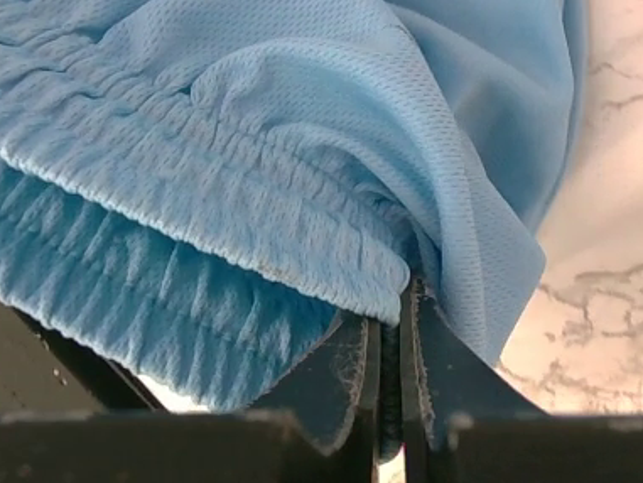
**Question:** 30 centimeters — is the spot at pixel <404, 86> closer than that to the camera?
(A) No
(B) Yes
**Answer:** (B)

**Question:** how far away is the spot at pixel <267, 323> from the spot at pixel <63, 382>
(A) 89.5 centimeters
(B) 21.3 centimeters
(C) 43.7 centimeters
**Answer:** (B)

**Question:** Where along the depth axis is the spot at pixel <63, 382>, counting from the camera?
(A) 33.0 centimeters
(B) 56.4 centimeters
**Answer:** (A)

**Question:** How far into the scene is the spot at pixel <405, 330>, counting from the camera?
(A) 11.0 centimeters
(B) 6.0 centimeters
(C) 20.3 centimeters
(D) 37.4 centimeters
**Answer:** (A)

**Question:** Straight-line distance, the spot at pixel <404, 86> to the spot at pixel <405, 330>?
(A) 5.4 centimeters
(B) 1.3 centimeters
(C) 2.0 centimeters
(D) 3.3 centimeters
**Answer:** (A)

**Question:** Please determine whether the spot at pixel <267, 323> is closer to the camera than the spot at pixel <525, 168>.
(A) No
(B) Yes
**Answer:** (B)

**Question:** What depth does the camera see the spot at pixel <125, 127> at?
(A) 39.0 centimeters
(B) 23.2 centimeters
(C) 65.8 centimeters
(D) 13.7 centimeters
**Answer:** (D)

